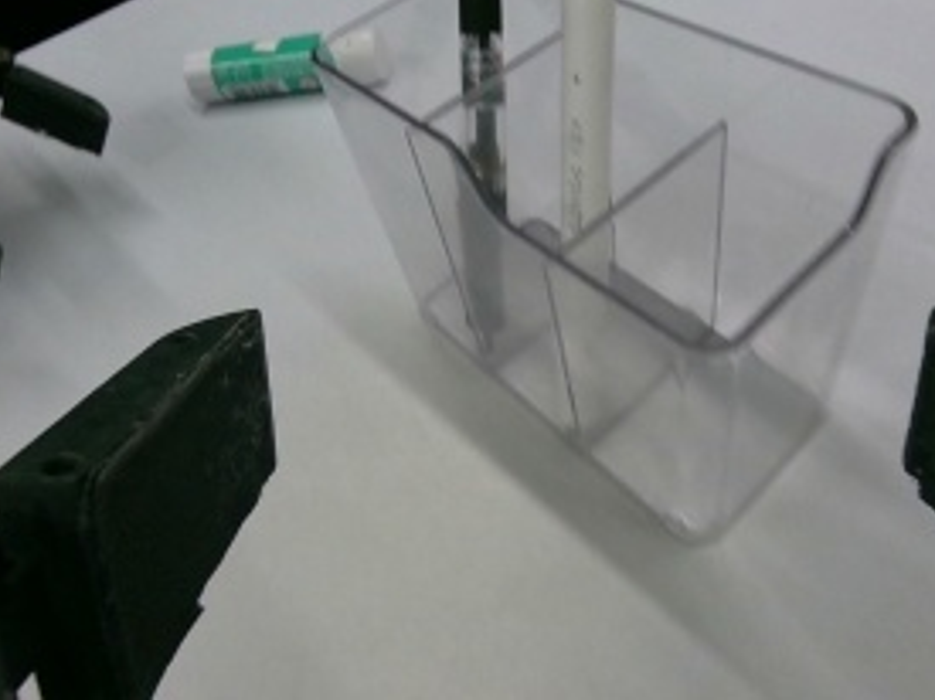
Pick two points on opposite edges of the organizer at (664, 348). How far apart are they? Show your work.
Actual size: about 13.1 cm
Edge pixels: (357, 164), (844, 337)
Apparent size = sqrt((844 - 357)^2 + (337 - 164)^2) = 517 px
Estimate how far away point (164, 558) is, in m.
0.07
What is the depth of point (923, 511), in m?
0.19
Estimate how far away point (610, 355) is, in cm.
15.1
